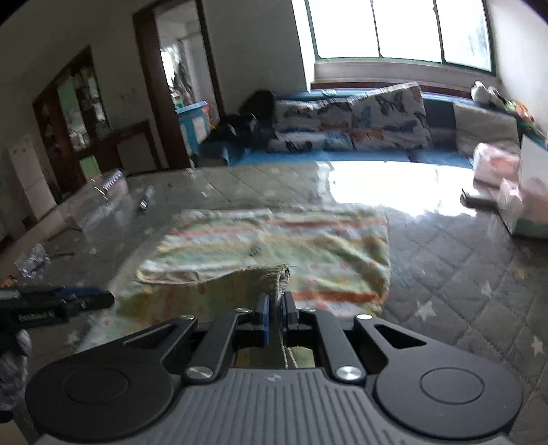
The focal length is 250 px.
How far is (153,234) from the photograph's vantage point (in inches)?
16.51

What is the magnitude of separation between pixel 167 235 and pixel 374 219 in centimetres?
33.2

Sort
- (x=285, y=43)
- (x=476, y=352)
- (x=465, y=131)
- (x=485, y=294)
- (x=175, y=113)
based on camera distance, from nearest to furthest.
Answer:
(x=476, y=352) → (x=485, y=294) → (x=465, y=131) → (x=285, y=43) → (x=175, y=113)

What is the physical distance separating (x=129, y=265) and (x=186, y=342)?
34.6 cm

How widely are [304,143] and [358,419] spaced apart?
1.775m

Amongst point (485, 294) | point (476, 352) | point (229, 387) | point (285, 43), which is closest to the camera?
point (229, 387)

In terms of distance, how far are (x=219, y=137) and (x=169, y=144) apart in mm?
1421

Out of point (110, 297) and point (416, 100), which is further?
point (416, 100)

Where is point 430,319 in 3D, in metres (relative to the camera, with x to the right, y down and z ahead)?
(0.151, 0.080, 0.203)

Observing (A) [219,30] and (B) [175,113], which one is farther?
(B) [175,113]

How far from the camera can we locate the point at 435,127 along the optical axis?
1.536 meters

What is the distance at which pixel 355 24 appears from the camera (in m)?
1.888

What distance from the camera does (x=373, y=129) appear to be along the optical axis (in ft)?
5.280

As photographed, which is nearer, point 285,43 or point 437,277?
point 437,277

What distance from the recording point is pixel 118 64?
2018mm

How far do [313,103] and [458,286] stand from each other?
6.029 ft

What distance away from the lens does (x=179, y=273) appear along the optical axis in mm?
316

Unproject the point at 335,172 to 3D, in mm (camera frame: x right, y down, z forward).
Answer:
(129, -136, 513)

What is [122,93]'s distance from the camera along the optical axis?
2.245 metres

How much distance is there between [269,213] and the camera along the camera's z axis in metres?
0.409

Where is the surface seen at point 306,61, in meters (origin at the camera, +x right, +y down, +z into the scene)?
(0.287, -1.538, 1.841)

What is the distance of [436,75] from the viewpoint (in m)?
1.817

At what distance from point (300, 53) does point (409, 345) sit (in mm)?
2238
